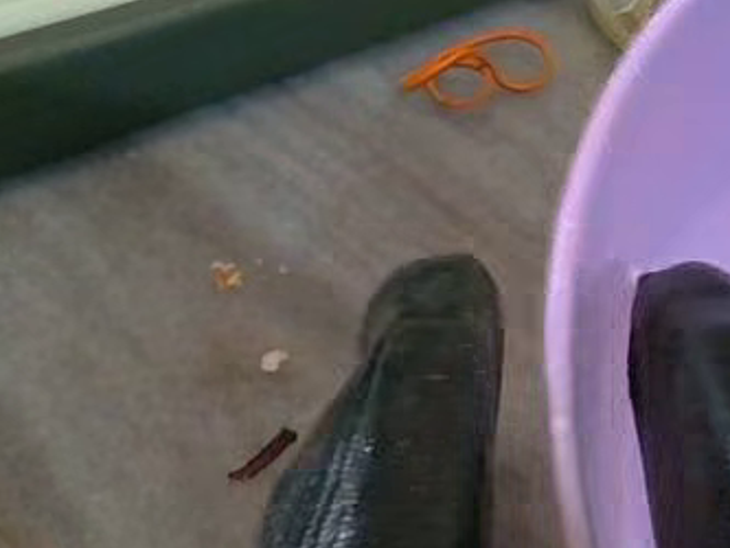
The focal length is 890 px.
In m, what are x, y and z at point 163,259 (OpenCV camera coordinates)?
(-0.031, -0.002, 0.144)

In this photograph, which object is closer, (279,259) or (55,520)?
(55,520)

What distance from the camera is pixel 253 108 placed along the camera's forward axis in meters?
0.17

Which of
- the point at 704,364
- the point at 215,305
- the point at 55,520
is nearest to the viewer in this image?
the point at 704,364

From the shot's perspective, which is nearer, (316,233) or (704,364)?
(704,364)

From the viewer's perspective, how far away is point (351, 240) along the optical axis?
0.491ft

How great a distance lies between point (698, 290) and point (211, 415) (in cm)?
7.1

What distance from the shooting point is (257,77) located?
0.17 metres

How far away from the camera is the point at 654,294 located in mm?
84

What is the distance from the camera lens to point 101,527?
0.12 meters

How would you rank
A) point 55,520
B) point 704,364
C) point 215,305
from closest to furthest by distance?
1. point 704,364
2. point 55,520
3. point 215,305

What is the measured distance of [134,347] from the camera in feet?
0.43

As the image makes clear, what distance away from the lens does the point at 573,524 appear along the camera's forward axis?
2.84 inches

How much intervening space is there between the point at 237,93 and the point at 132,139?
0.069ft

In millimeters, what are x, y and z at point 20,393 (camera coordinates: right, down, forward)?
(-46, 16, 127)

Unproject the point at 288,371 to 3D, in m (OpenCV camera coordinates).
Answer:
(-0.011, 0.014, 0.132)

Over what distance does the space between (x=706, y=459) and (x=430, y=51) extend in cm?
13.5

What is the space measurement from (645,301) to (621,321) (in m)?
0.01

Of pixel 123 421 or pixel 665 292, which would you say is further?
pixel 123 421

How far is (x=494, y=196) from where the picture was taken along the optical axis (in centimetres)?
15.9

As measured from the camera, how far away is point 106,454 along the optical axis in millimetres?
121

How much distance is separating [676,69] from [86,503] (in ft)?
0.29
